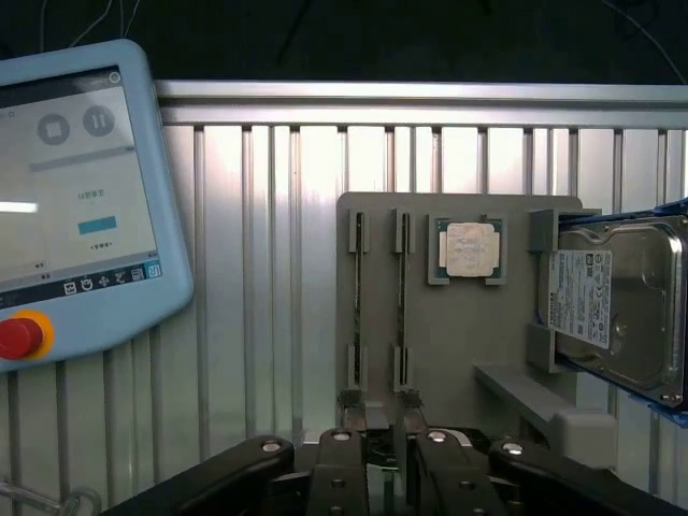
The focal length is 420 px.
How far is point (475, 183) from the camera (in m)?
0.36
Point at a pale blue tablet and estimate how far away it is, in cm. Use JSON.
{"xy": [94, 260], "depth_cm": 31.9}
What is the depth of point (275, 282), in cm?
35.7
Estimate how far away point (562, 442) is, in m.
0.23
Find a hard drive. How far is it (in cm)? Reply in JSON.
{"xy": [613, 284], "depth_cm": 25.8}
